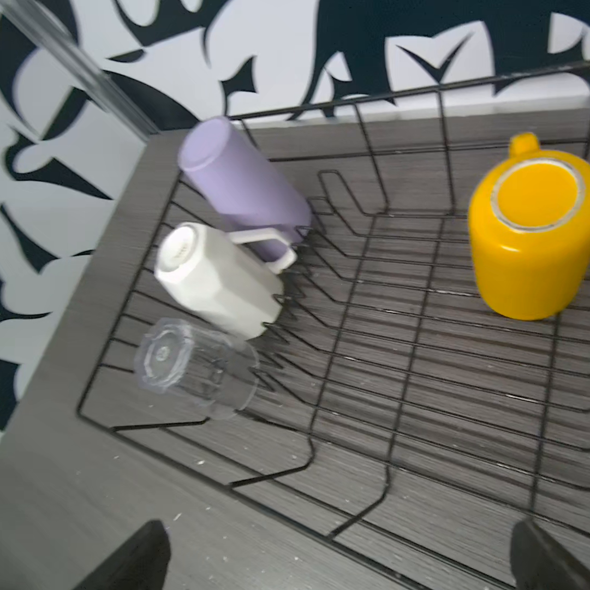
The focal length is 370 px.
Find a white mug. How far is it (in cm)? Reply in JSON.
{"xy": [217, 280], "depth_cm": 32.2}
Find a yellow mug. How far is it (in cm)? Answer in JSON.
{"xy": [541, 198], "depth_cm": 22.8}
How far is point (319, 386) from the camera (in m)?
0.375
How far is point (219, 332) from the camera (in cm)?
36.2
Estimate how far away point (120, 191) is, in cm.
69.8
